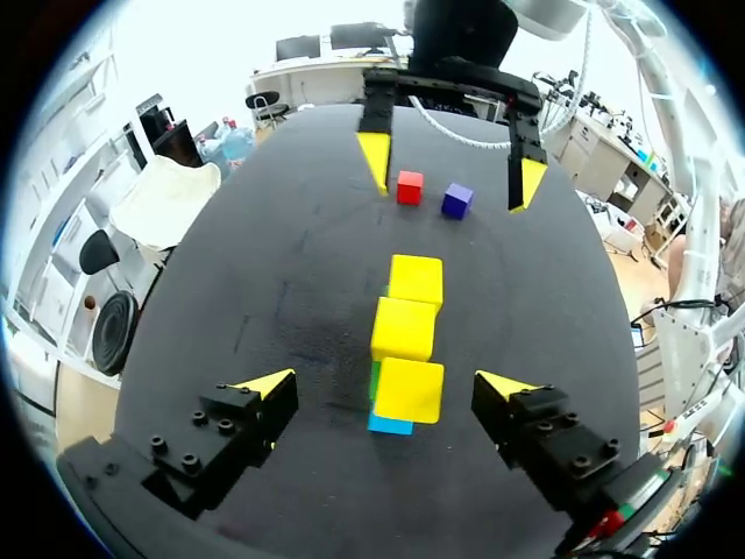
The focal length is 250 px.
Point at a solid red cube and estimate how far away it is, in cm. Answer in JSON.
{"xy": [410, 181], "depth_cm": 28.9}
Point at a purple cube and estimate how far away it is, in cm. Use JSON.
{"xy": [459, 197], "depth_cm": 27.5}
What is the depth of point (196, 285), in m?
0.239
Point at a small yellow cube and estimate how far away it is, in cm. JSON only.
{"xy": [414, 274], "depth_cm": 14.8}
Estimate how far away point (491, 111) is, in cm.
193.5
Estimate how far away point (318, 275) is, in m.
0.250
